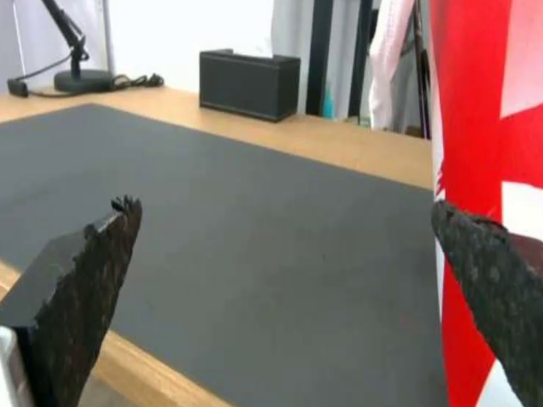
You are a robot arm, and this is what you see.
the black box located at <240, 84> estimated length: 223 millimetres
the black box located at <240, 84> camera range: 767 millimetres
